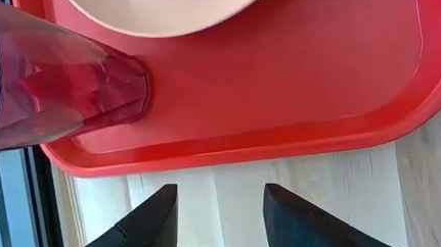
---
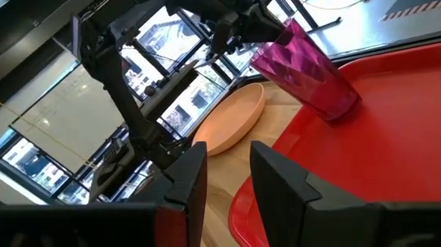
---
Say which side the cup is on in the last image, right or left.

right

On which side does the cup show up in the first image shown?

left

